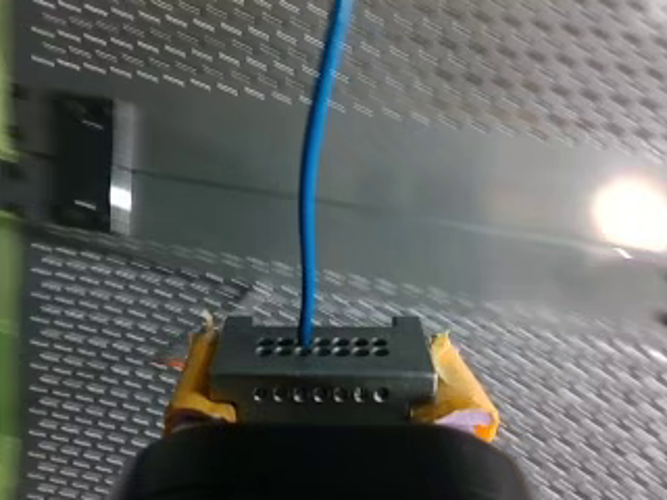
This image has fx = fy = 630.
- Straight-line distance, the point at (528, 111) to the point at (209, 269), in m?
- They're about 0.261 m apart.
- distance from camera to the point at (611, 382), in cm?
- The point at (611, 382) sits about 47.6 cm away.
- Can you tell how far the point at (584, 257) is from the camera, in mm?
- That's 462 mm.
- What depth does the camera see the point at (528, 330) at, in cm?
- Looks like 47.4 cm.
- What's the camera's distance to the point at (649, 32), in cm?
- Approximately 43.3 cm.
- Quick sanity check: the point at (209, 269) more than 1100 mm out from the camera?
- Nope
